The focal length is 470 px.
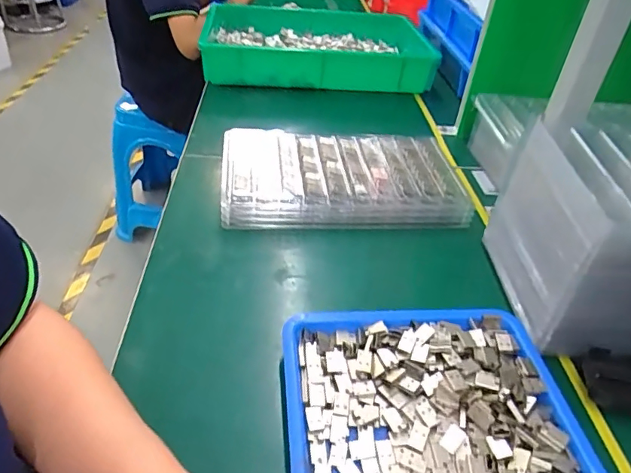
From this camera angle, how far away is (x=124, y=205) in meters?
1.597

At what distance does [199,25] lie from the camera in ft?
3.652

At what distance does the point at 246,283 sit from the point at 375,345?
0.152 m

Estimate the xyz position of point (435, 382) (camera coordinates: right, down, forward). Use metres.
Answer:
(0.096, 0.117, 0.380)

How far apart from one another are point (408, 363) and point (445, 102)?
0.651 metres

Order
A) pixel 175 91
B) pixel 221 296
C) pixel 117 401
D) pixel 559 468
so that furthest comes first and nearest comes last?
pixel 175 91 → pixel 221 296 → pixel 559 468 → pixel 117 401

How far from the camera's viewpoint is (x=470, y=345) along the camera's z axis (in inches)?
15.85

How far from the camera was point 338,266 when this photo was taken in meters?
0.533

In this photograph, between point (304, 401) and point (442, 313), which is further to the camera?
point (442, 313)

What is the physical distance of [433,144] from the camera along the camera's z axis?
0.660 m

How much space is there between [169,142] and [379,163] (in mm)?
1009

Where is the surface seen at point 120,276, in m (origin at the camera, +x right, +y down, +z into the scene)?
(-0.643, 0.130, 1.564)

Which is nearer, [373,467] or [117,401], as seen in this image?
[117,401]

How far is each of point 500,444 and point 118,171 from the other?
4.837 feet

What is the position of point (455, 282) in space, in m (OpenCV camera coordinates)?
(0.156, 0.051, 0.530)

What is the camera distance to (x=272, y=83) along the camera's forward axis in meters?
0.883

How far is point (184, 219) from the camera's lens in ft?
1.818

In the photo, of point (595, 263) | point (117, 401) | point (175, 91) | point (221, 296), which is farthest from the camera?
point (175, 91)

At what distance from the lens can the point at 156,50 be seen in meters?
1.211

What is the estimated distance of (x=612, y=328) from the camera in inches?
15.91

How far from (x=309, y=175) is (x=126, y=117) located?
106.1 cm

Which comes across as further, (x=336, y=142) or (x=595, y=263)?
(x=336, y=142)

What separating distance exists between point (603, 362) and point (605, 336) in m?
0.026
